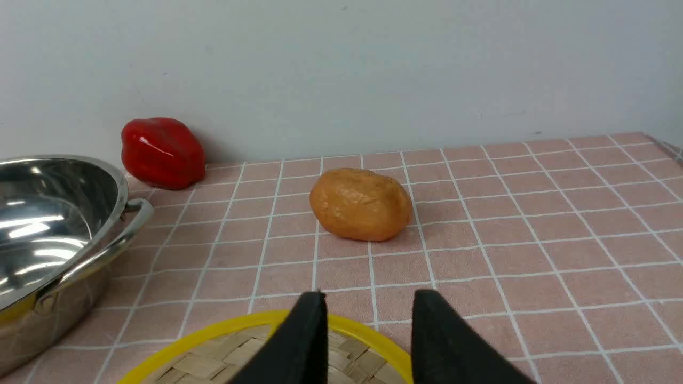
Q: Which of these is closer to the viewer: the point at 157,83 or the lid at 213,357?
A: lid at 213,357
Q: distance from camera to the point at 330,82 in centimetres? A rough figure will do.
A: 51
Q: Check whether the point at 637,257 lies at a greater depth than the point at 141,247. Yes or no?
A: No.
